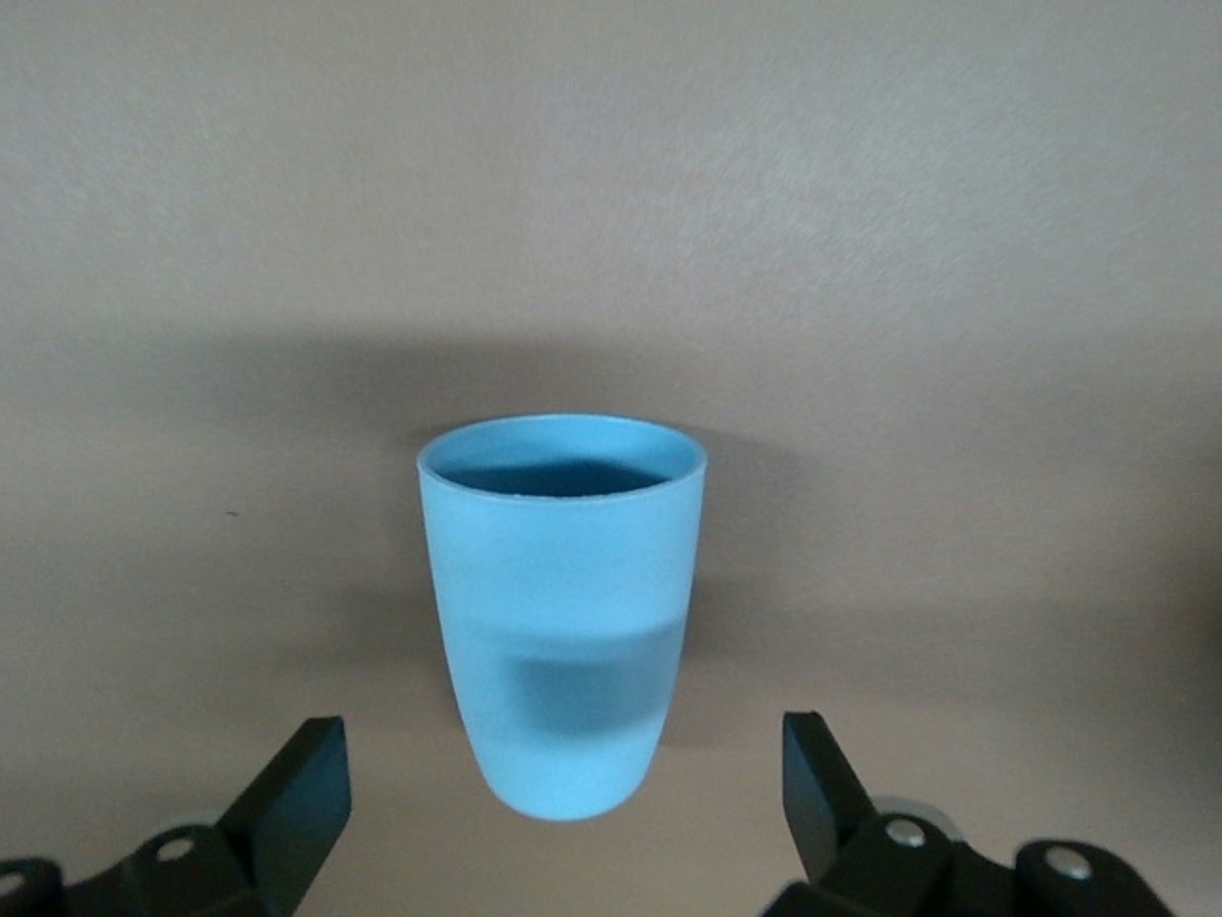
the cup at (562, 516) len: 12.6 cm.
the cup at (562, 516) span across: 7.3 cm.
